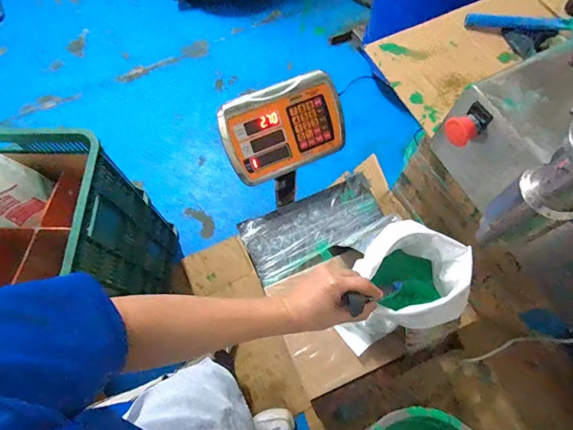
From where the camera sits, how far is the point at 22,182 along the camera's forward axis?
30.78 inches

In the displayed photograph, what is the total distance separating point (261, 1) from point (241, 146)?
1404mm

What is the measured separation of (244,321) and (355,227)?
1.395 ft

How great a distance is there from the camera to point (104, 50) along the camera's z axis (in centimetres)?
167.0

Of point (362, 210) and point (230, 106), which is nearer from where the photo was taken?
point (230, 106)

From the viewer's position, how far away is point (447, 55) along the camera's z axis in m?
0.641

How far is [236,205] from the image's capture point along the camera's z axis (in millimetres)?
1365

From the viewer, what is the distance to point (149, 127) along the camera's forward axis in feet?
5.192

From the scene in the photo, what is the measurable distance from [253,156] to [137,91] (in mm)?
1223

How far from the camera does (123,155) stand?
4.962 ft

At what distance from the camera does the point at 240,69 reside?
161.7cm

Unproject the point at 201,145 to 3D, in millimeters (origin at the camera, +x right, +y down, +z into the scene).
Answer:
(-365, -297, 1509)

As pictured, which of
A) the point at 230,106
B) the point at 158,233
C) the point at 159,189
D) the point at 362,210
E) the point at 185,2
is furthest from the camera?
the point at 185,2

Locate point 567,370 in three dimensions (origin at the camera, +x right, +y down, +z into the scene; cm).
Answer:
(88.3, 48.6, 110.7)

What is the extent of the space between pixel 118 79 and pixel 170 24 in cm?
42.0

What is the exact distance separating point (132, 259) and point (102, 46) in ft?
4.195

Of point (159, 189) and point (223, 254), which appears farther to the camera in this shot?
point (159, 189)

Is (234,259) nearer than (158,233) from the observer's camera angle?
No

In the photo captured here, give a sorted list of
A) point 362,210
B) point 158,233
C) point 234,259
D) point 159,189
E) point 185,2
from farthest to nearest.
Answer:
1. point 185,2
2. point 159,189
3. point 234,259
4. point 158,233
5. point 362,210

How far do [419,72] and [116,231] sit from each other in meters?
0.746

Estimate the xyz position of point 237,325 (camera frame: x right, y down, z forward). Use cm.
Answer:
(-5.5, 12.4, 39.7)

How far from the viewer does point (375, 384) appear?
25.78 inches

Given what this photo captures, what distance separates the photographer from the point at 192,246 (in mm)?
1274
